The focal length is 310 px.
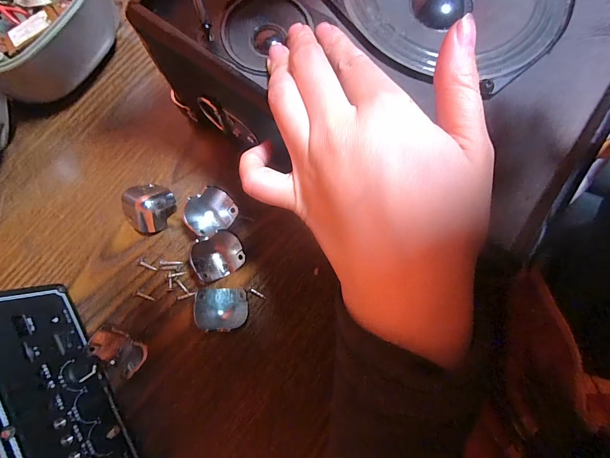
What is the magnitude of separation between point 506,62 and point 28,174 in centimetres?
33.3

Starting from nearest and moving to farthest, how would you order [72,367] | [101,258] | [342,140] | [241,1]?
[342,140]
[241,1]
[72,367]
[101,258]

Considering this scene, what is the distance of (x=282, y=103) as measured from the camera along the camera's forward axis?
5.19 inches

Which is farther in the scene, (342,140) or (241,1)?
(241,1)

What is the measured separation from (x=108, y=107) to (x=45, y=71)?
0.138 ft

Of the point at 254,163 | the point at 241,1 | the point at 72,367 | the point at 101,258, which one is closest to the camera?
the point at 254,163

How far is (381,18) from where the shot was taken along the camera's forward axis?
0.170m

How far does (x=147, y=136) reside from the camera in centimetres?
24.7

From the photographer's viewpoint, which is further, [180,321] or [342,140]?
[180,321]

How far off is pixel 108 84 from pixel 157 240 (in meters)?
0.139

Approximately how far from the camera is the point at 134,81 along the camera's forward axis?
25.5 centimetres

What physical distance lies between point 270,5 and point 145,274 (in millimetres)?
193

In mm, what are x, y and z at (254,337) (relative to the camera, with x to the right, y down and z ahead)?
(-36, 77, 217)

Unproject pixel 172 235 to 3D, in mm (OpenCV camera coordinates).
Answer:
(-101, 5, 233)

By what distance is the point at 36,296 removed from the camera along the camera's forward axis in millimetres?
197

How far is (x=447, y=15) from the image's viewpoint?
7.53 inches

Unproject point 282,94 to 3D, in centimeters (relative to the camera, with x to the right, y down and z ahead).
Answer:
(-1.0, -5.7, 13.1)

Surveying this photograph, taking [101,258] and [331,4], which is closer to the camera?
[331,4]

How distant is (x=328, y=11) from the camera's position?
0.553ft

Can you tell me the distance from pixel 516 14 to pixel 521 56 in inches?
1.22

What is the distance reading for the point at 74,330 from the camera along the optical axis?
0.206 m

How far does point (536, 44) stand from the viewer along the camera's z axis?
168mm

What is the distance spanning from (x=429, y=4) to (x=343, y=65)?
0.100m
